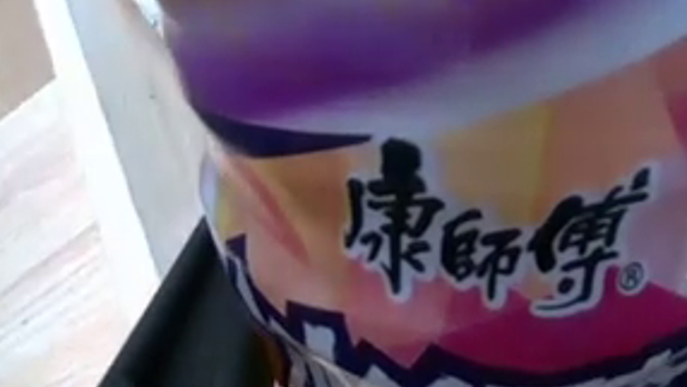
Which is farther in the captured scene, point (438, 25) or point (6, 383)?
point (6, 383)

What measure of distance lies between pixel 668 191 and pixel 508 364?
0.071 ft

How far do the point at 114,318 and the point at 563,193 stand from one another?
31.2cm

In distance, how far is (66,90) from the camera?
0.402 meters

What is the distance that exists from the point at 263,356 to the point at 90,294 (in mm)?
289

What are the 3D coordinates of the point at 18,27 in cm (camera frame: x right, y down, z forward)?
(-49.6, -25.6, 124.4)

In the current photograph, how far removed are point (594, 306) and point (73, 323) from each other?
32.7 centimetres

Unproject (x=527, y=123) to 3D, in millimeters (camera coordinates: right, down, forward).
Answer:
(14, -5, 60)

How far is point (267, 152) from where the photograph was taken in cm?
6.8

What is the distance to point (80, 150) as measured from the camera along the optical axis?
38.5 centimetres

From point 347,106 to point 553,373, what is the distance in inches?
1.31

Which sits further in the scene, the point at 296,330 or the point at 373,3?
the point at 296,330

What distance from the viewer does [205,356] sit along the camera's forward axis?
0.087 metres

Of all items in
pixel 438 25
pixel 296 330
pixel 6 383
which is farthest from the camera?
pixel 6 383

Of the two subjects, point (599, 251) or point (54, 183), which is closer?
point (599, 251)

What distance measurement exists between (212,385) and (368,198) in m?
0.030

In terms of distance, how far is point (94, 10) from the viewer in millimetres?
469

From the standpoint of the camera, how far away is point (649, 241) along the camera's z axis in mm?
67

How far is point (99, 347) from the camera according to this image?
35.0 centimetres

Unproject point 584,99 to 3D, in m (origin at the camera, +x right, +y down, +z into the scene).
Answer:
(0.019, -0.007, 0.059)

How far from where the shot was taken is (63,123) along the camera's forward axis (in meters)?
0.395

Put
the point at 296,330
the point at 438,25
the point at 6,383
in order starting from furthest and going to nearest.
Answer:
the point at 6,383 → the point at 296,330 → the point at 438,25

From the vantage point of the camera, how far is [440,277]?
6.8 centimetres
